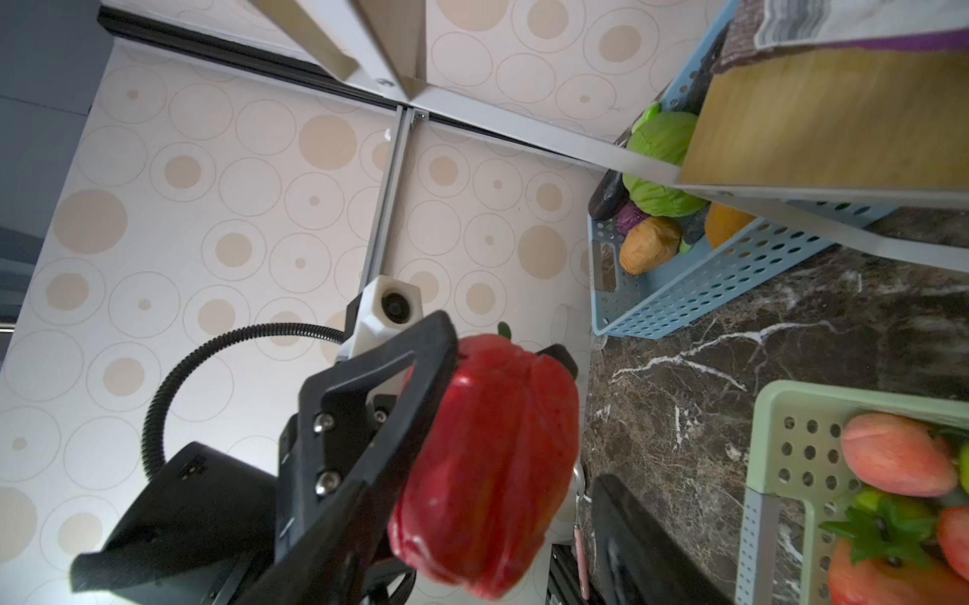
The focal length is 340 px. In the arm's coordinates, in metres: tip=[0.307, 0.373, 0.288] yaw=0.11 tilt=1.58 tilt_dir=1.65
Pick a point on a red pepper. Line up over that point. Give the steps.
Red pepper: at (486, 490)
Where the gripper would land: (480, 492)
Error right in the picture: about -0.001 m
Error up in the picture: about 0.001 m
Picture right, in the arm's axes = (cos(yaw), sin(yaw)) = (cos(0.11), sin(0.11)) = (0.994, 0.110)
Picture up, in the arm's axes = (-sin(yaw), cos(yaw)) = (-0.110, 0.994)
Move = error right * picture right + error up * picture up = -0.001 * (0.994, 0.110) + 0.001 * (-0.110, 0.994) = (-0.001, 0.001) m
New position = tip + move = (0.307, 0.373) + (-0.001, 0.001) = (0.306, 0.374) m
Distance to move = sqrt((-0.001)^2 + 0.001^2) = 0.001 m
Lined up before moving (within 0.02 m)? 0.001 < 0.02, so yes
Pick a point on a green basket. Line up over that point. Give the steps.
Green basket: at (802, 412)
Where the gripper would land: (480, 492)
Error right in the picture: about -0.011 m (measured in the arm's xy plane; from this camera angle, the point appears right of the landing spot)
Error up in the picture: about 0.093 m
Picture right, in the arm's axes = (cos(yaw), sin(yaw)) = (cos(0.11), sin(0.11)) = (0.994, 0.110)
Picture up, in the arm's axes = (-sin(yaw), cos(yaw)) = (-0.110, 0.994)
Move = error right * picture right + error up * picture up = -0.011 * (0.994, 0.110) + 0.093 * (-0.110, 0.994) = (-0.021, 0.091) m
New position = tip + move = (0.307, 0.373) + (-0.021, 0.091) = (0.286, 0.464) m
Distance to move = sqrt((-0.021)^2 + 0.091^2) = 0.093 m
Lined up before moving (within 0.02 m)? 0.093 >= 0.02, so no
